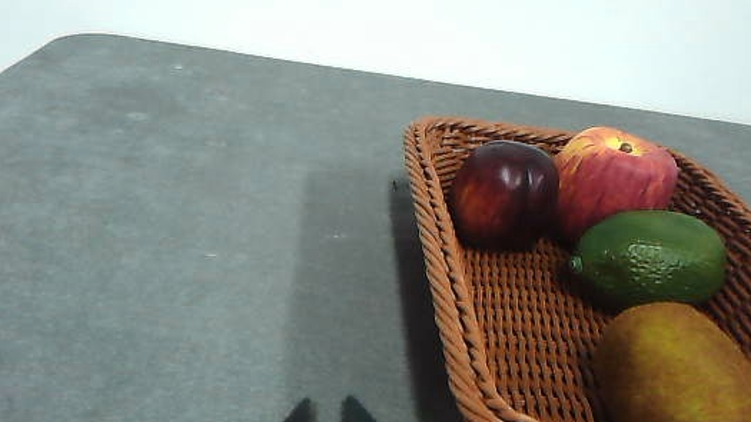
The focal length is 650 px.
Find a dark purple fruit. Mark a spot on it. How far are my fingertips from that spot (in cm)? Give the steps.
Where the fingertips would meet: at (335, 417), depth ≈ 12.3 cm
Dark purple fruit: at (505, 193), depth ≈ 36.5 cm
Ahead = object depth - fingertip depth = 36.5 - 12.3 = 24.2 cm
Right of the fingertips ≈ 9.8 cm
Down from the fingertips ≈ -6.8 cm
Distance = √(ahead² + right² + down²) = √(24.2² + 9.8² + (-6.8)²) = 27.0 cm
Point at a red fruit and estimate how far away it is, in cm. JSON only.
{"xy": [615, 175], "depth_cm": 36.6}
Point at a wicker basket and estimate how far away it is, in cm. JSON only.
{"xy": [512, 411], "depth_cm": 20.4}
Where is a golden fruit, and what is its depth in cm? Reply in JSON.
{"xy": [680, 378], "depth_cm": 25.1}
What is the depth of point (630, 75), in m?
0.706
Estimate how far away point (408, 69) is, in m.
0.704
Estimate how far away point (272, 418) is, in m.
0.270
